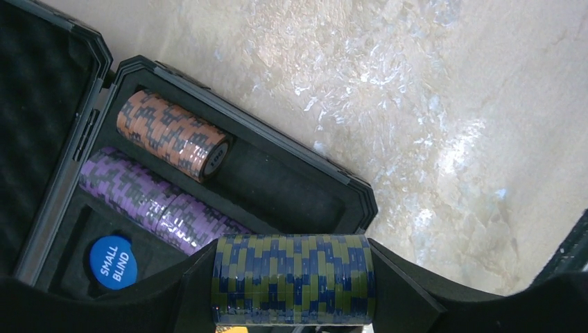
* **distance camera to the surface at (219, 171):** 0.229 m
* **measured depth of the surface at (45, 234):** 0.239 m
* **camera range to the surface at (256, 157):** 0.229 m
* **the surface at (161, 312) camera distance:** 0.071 m
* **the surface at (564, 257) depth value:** 0.240 m
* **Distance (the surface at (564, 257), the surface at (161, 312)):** 0.301 m
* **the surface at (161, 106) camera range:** 0.203 m
